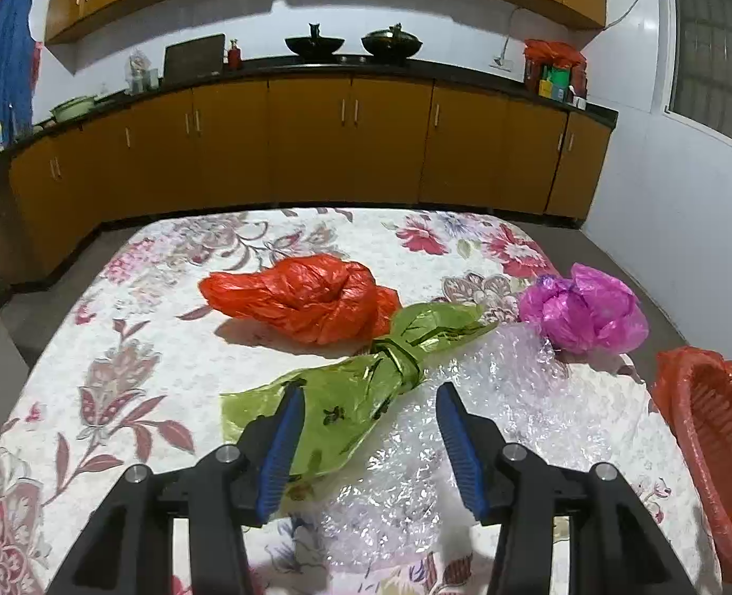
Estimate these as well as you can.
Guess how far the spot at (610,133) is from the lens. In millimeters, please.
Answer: 1358
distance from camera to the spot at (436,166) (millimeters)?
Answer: 1522
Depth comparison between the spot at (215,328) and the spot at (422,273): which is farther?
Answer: spot at (422,273)
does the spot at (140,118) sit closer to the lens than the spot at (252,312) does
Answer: Nope.
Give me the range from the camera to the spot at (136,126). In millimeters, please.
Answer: 1174
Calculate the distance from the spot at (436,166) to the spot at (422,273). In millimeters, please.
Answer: 1404
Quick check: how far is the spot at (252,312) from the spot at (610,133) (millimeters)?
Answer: 2183
